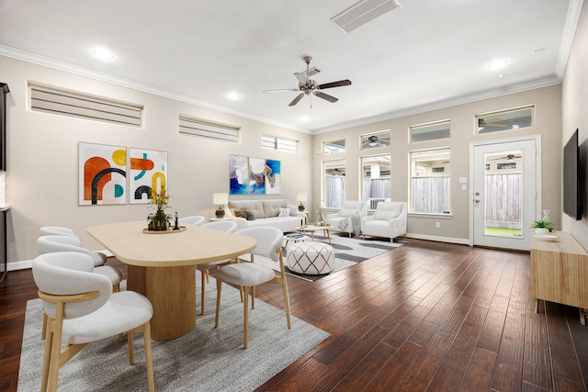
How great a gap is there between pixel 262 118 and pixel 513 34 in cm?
505

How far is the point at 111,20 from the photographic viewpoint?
2979 mm

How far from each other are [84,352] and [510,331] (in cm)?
319

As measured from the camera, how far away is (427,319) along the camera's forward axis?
2.27m

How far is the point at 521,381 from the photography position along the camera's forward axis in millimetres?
1525

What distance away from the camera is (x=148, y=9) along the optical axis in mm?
2812

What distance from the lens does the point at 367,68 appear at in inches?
163

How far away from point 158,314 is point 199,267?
185 cm

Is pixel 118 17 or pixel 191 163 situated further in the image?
pixel 191 163

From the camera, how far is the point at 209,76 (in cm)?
443

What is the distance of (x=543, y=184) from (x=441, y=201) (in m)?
1.71

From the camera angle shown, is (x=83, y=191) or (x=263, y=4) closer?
(x=263, y=4)

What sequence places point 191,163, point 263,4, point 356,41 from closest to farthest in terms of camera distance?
point 263,4, point 356,41, point 191,163

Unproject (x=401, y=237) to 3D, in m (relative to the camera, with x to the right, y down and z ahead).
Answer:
(2.61, 1.01, 6.30)

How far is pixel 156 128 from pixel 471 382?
556 cm

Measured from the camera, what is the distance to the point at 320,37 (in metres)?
3.28

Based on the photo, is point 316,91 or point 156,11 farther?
point 316,91

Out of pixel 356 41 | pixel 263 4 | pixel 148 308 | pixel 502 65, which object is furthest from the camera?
pixel 502 65

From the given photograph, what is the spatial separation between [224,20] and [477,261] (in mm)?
5015

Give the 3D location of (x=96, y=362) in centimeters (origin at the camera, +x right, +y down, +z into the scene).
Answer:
(-129, 108, 168)

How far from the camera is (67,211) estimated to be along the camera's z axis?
160 inches

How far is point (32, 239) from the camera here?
3.78m

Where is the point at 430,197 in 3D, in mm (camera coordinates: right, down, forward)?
(3177, 43, 6020)
